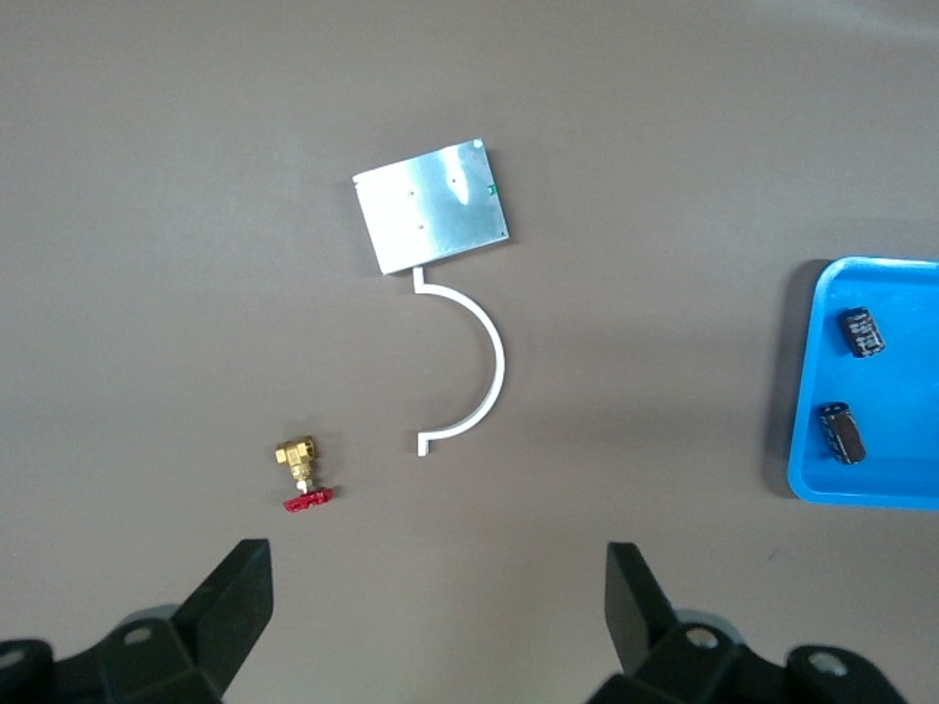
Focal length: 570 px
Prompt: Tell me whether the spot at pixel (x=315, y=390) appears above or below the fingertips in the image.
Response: The spot at pixel (x=315, y=390) appears above the fingertips in the image.

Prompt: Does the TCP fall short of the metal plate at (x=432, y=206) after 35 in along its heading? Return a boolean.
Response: false

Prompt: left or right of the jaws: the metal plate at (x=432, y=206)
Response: To center on the metal plate at (x=432, y=206), the arm must translate left.

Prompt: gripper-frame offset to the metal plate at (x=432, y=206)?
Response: Measured from the fingertips in the tool frame, the metal plate at (x=432, y=206) lies 1.2 in to the left, 6.9 in up and 15.9 in forward.

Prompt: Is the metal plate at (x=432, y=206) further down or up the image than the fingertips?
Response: The metal plate at (x=432, y=206) is further up in the image.

